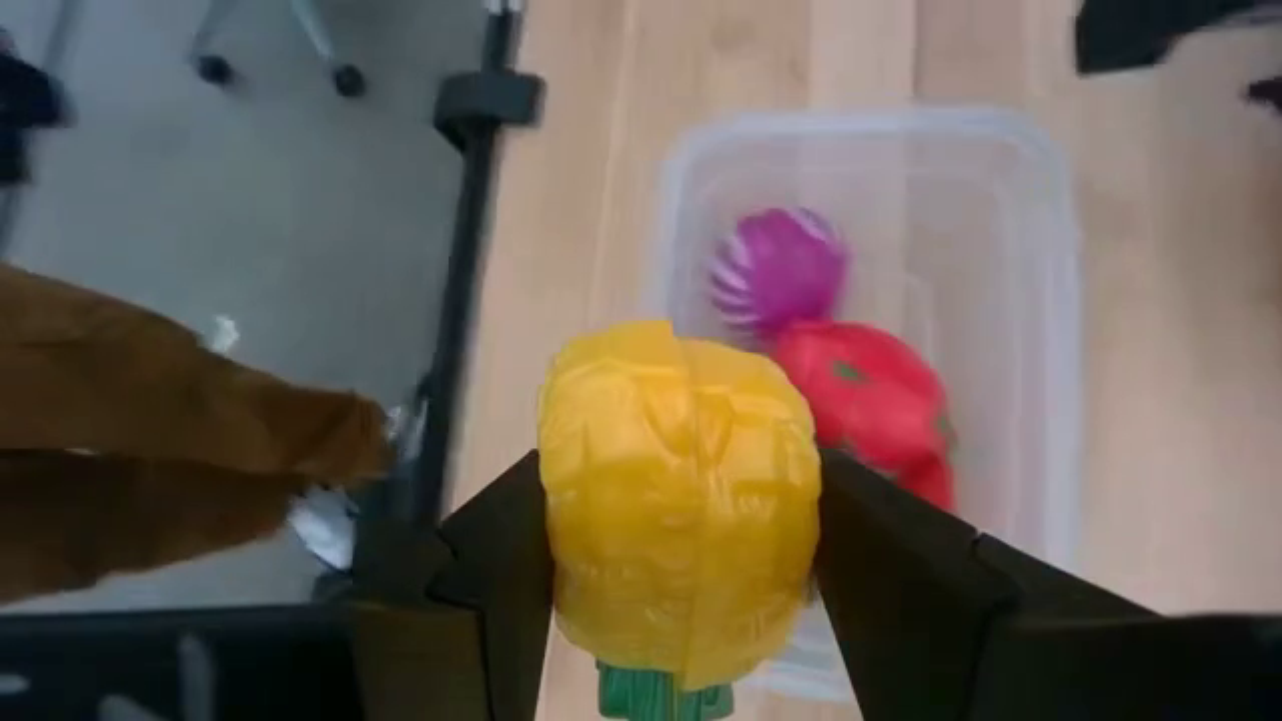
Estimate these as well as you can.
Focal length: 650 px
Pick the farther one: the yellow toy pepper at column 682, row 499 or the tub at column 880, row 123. The tub.
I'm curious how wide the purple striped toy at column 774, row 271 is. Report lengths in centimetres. 5.3 cm.
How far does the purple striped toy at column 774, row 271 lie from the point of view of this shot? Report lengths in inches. 9.3 in.
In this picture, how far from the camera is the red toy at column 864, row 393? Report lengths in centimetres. 21.7 cm.
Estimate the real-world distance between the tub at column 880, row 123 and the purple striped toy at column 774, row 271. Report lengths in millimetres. 59 mm.
